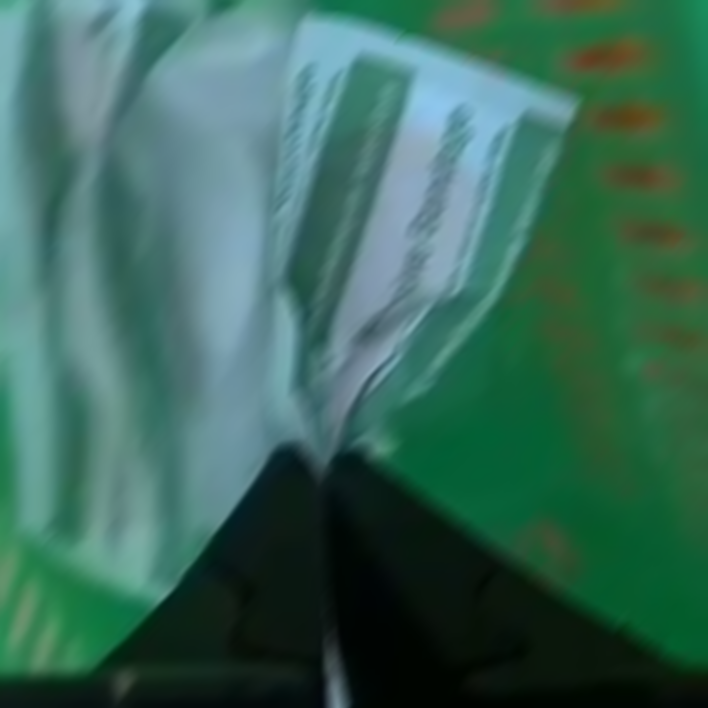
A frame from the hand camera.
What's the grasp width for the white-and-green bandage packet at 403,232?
Roughly 29 millimetres.
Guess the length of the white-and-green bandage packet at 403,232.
Roughly 49 millimetres.
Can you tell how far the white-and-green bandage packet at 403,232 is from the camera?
Roughly 109 millimetres.
